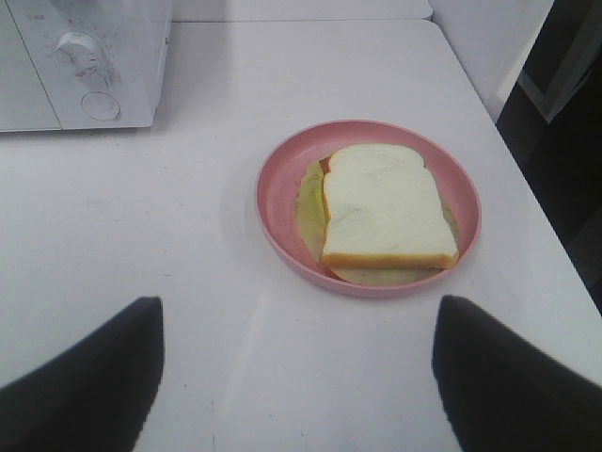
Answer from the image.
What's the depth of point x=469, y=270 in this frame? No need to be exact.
Approximately 16 in.
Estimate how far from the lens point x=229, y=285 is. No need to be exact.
Approximately 16 in.
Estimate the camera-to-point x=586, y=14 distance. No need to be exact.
Approximately 62 in.
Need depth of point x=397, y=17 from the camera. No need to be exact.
Approximately 28 in.
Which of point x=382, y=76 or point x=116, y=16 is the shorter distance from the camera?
Point x=116, y=16.
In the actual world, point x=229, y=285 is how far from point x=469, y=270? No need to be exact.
Approximately 8 in.
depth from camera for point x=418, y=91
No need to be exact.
Approximately 23 in.
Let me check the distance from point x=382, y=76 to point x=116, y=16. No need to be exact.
Approximately 13 in.
